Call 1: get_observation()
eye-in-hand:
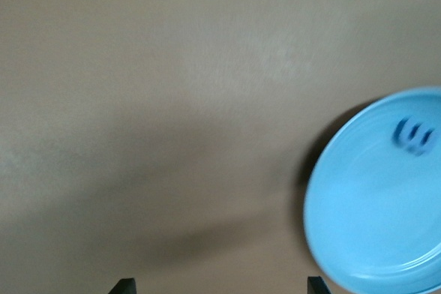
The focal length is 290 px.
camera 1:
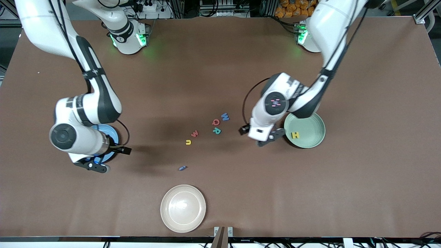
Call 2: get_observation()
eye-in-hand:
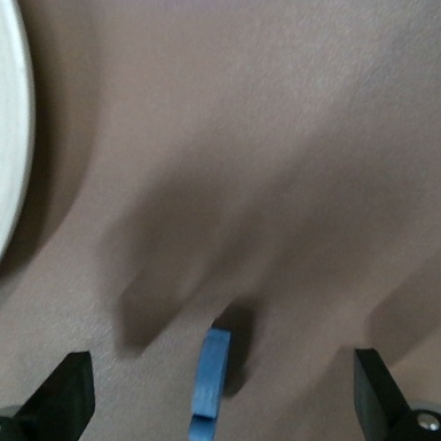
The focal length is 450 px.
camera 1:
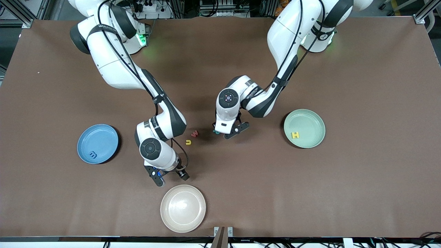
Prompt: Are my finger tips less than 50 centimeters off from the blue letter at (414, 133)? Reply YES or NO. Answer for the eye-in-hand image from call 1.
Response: YES

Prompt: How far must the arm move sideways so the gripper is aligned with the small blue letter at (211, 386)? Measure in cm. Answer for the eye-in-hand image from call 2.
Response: That's 0.3 centimeters left.

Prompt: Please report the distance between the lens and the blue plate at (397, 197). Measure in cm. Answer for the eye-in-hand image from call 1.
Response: Close to 27.8 centimeters.

